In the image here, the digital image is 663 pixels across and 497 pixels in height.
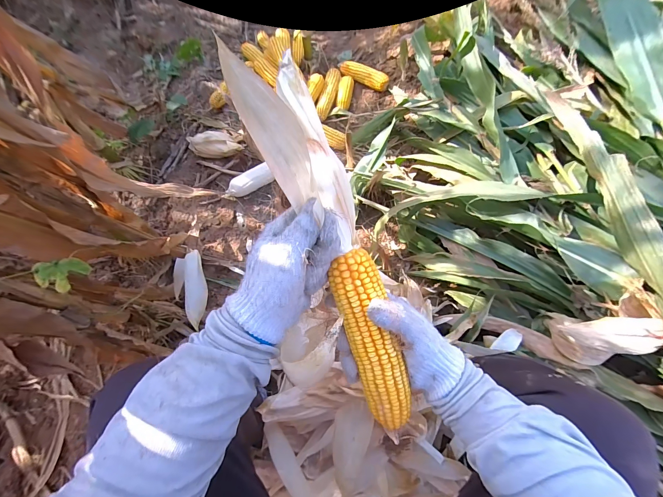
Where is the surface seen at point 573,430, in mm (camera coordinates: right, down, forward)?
(234, 176, 289)

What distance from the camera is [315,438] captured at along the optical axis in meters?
0.636

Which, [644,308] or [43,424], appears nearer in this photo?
[644,308]

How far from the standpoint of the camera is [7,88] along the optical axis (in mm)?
657

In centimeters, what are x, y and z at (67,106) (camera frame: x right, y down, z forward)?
(-67.8, -36.5, 76.5)

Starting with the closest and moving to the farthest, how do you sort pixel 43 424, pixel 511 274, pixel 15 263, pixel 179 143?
pixel 15 263, pixel 511 274, pixel 43 424, pixel 179 143

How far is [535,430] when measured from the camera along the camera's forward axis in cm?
28.0

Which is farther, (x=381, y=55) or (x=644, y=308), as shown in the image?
(x=381, y=55)

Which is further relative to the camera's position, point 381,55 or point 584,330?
point 381,55

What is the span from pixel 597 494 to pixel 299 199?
0.355 m

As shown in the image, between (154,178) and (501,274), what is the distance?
1063 millimetres

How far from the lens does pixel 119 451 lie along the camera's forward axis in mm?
238

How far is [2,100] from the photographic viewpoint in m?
0.633

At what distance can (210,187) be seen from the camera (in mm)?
963

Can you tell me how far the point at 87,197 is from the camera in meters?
0.654

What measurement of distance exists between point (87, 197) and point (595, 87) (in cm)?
129.4

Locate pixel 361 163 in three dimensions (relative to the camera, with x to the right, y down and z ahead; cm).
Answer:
(8.8, -24.9, 87.1)

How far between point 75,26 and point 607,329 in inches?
78.27

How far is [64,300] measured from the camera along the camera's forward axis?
515 millimetres

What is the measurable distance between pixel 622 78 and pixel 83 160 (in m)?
1.223

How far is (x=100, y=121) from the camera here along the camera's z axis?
0.885 meters

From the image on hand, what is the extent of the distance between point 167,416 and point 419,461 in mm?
562

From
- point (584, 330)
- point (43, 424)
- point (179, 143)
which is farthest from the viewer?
point (179, 143)
